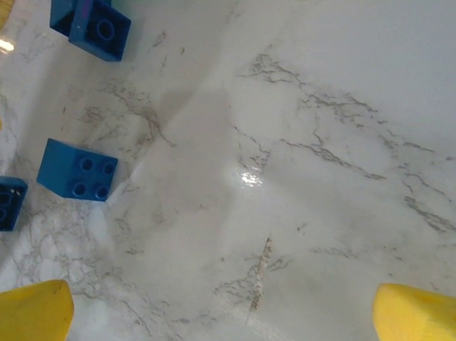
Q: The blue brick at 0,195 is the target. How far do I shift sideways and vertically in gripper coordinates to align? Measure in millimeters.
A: 197 millimeters to the left, 52 millimeters down.
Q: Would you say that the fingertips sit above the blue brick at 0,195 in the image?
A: No.
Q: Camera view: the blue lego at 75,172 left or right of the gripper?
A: Left.
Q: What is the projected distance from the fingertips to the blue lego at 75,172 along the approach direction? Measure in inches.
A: 4.1 inches.
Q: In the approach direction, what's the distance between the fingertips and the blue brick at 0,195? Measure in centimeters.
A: 16.6 centimeters.
